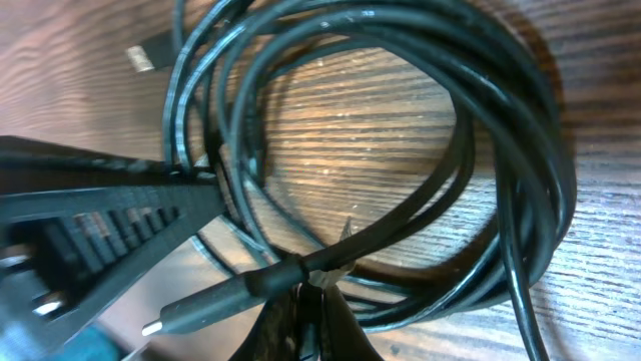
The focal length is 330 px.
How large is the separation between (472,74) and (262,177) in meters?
0.102

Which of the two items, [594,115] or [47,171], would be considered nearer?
[594,115]

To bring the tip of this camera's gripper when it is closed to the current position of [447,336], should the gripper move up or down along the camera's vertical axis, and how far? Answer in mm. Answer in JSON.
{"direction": "down", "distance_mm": 30}

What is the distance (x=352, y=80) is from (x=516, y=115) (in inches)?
2.05

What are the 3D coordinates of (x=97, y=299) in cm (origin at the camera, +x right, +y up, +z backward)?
(-7.8, -4.3, -11.4)

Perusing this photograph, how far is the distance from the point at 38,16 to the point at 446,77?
280 millimetres

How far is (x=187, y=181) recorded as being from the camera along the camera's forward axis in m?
0.123

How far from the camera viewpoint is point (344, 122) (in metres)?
0.119

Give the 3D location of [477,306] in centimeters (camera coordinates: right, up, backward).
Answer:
(5.5, -4.4, -11.1)

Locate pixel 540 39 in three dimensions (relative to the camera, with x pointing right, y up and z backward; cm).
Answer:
(5.4, 3.4, -7.8)

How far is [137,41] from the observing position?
17.1cm

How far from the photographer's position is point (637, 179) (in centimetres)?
7.9

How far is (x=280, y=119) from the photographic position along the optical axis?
0.446ft

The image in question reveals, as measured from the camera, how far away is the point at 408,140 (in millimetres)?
108

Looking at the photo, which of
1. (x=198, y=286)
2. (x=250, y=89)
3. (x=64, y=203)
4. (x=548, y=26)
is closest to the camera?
(x=548, y=26)

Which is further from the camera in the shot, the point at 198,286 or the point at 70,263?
the point at 198,286

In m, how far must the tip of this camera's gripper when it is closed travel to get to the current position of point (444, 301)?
0.050

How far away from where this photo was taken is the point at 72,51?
0.216 m

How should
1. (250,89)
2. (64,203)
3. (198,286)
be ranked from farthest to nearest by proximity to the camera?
(198,286) → (250,89) → (64,203)

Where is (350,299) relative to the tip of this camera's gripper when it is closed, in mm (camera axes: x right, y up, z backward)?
(15, -20, -54)

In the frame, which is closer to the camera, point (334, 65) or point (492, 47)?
point (492, 47)

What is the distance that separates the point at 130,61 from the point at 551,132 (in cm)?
20.1

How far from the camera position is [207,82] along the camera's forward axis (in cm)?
14.1

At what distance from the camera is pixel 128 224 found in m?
0.116

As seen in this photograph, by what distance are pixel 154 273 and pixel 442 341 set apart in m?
0.262

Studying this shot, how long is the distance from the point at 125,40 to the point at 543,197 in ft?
0.671

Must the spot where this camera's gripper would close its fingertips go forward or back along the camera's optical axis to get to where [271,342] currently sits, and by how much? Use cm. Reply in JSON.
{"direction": "back", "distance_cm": 3.8}
